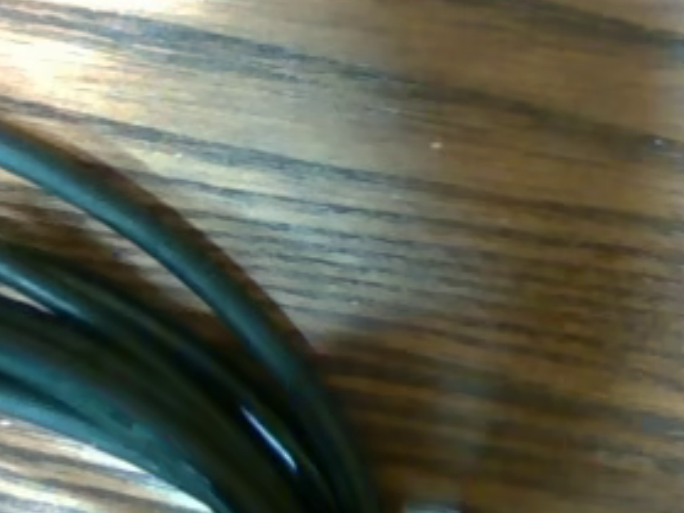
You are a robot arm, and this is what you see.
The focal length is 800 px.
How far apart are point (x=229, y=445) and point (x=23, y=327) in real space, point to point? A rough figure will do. 27 mm
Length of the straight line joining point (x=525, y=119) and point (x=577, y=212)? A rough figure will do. 11 mm
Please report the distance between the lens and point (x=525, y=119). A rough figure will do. 79 mm
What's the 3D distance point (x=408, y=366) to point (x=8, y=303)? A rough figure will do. 47 mm
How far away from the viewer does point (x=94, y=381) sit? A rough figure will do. 92 mm
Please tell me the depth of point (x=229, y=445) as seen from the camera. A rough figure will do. 92 mm
